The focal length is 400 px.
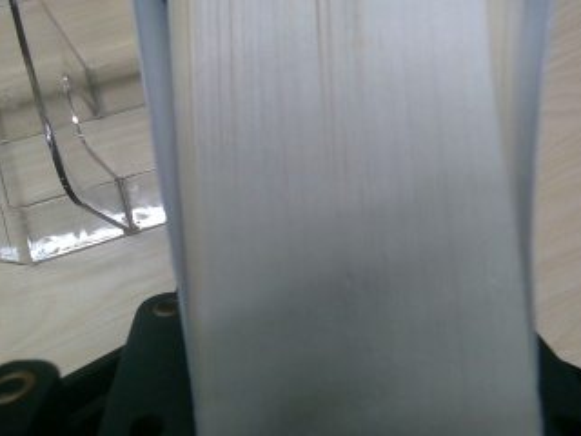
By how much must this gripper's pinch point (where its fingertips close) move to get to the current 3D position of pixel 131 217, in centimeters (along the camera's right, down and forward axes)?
(-12.8, -0.8, 18.8)

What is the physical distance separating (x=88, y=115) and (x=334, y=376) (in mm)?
319

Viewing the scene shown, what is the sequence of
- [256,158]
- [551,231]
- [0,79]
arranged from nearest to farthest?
1. [256,158]
2. [0,79]
3. [551,231]

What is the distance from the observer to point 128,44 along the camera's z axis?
326mm

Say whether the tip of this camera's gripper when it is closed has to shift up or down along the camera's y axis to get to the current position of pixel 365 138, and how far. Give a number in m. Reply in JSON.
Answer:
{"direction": "up", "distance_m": 0.019}

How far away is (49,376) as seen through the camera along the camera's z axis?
0.064 metres

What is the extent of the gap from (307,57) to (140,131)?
28.8 cm

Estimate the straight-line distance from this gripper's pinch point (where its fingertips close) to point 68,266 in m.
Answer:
0.247

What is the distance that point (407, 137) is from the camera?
6.0cm

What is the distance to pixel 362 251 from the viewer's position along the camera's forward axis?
0.195 feet

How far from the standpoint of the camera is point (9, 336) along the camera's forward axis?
274 millimetres

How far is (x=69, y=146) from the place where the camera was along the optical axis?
0.669 ft

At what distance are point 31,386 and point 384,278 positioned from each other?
59mm

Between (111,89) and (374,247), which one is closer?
(374,247)

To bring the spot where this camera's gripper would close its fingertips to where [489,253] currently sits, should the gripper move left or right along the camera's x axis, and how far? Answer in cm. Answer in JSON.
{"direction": "right", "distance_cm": 2.7}

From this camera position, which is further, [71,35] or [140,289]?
[71,35]

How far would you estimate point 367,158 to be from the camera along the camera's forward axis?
60 mm

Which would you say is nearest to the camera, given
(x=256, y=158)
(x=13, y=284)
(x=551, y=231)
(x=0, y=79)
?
(x=256, y=158)

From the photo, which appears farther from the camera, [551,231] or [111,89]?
[551,231]

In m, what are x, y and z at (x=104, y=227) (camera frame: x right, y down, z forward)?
(-0.145, 0.008, 0.297)

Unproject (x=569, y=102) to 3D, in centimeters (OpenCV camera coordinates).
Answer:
(25.9, -10.7, 38.0)

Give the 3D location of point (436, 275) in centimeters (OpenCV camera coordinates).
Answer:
(2.2, 0.9, 6.0)

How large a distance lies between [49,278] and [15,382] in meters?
0.261

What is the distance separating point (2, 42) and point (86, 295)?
0.729 ft

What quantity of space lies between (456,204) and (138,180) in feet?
0.947

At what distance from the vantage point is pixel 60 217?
11.56 inches

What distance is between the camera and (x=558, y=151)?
36.9 cm
